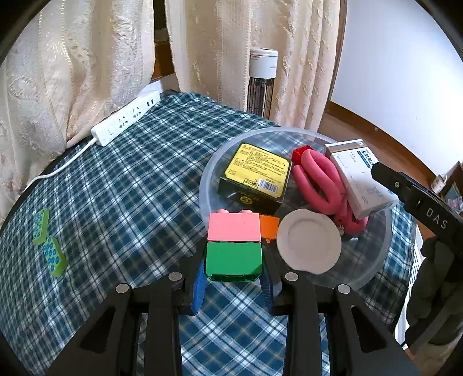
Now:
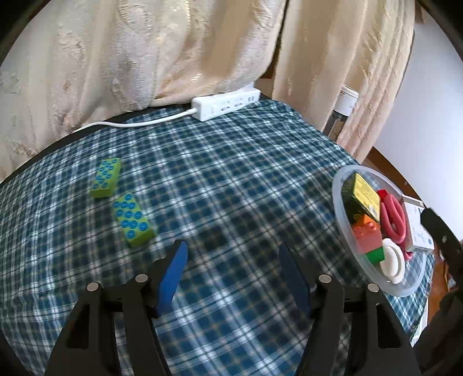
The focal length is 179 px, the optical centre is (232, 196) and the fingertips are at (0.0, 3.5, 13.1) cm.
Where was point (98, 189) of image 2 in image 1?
[36, 238]
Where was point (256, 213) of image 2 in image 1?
[130, 225]
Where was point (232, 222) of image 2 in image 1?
[111, 240]
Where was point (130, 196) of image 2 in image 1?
[50, 238]
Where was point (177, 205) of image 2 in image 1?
[78, 235]
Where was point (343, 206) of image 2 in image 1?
[209, 194]
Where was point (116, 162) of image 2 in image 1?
[43, 212]
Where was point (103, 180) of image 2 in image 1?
[37, 230]
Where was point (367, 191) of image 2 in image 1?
[258, 162]
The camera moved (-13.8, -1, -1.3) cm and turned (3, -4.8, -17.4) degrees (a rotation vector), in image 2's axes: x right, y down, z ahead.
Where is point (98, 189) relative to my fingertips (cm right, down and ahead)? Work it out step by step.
Same point in image 1: (36, 238)
Lens distortion: too large to triangulate
Estimated depth ≈ 17.8 cm
Right of the camera ≈ -16.7 cm
Down from the camera ≈ -0.8 cm
From the fingertips = (right, down, depth) - fingertips = (-16.7, -0.8, 17.8) - (0.0, 3.5, 13.1) = (-16.7, -4.3, 4.7) cm
If I closed now, would that point be between the fingertips? no
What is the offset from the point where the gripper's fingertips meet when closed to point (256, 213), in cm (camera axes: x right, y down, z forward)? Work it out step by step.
Same point in image 1: (130, 225)
Lens distortion: too large to triangulate
Estimated depth ≈ 20.4 cm
Right of the camera = (x - centre x) × depth / focal length = (256 - 232) × 20.4 / 179 = 2.7 cm
Down from the camera = (y - centre y) × depth / focal length = (213 - 196) × 20.4 / 179 = 1.9 cm
From the fingertips = (right, down, depth) - fingertips = (2.7, 1.9, 20.4) - (0.0, 3.5, 13.1) = (2.7, -1.6, 7.3) cm
If I closed now, would that point be between the fingertips? no
